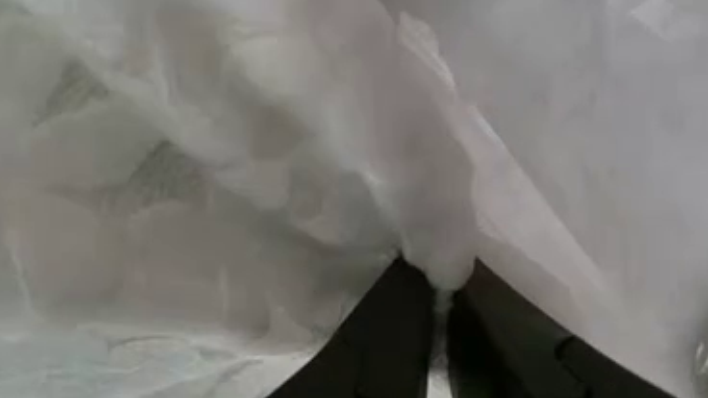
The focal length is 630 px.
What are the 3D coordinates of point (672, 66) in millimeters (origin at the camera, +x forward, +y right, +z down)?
(107, 56, -24)

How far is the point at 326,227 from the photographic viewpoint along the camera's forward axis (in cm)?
10.1

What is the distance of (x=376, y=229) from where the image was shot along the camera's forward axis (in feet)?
0.332

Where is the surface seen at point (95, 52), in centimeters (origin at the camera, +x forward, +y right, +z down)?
(8.1, -3.4, -1.9)

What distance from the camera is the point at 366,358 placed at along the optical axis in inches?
2.67

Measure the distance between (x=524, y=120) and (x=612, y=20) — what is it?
0.022 meters

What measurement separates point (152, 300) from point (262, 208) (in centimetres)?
2.2

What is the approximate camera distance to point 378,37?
0.091 m

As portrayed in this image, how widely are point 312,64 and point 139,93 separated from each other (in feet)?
0.078

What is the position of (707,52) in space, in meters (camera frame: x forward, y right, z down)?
(0.106, 0.062, -0.026)

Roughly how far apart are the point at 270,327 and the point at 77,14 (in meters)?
0.056

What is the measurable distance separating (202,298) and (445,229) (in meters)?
0.040

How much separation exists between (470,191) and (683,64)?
0.149ft

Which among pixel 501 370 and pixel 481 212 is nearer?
pixel 501 370

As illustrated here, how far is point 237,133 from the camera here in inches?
3.56

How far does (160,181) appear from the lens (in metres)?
0.093

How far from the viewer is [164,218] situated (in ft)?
0.313

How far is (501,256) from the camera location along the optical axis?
11.1 centimetres

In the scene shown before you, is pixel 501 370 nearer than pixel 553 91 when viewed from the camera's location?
Yes

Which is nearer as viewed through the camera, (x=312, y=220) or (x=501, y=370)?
(x=501, y=370)

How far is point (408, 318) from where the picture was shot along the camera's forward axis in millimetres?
78
